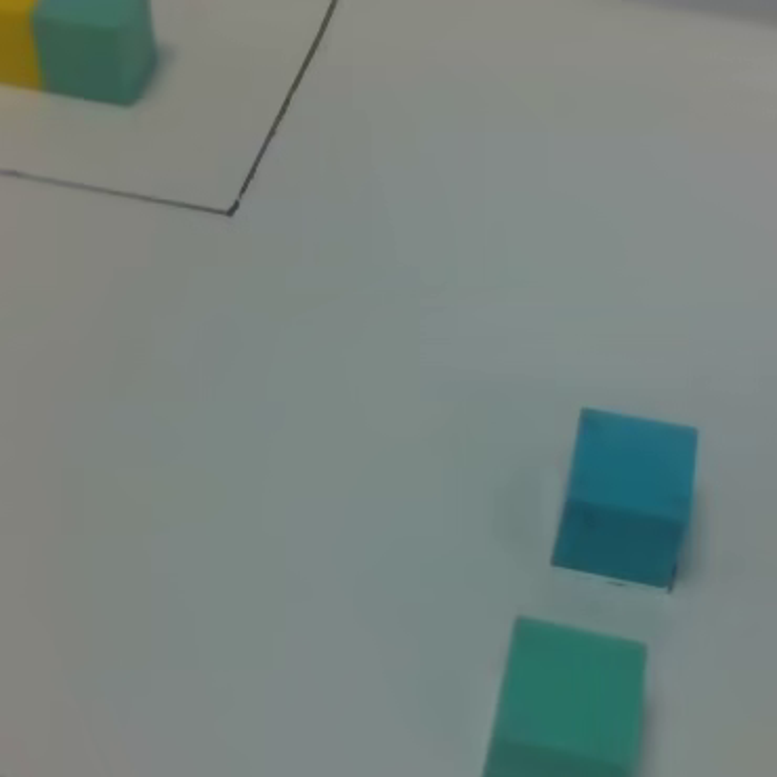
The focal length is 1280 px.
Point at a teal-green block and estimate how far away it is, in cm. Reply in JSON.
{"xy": [95, 40], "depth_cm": 53.5}
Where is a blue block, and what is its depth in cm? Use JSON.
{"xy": [633, 479], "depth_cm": 40.1}
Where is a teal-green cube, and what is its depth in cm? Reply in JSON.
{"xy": [568, 733], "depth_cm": 34.6}
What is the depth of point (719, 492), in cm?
45.1
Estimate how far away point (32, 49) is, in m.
0.543
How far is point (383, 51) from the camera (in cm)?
60.4
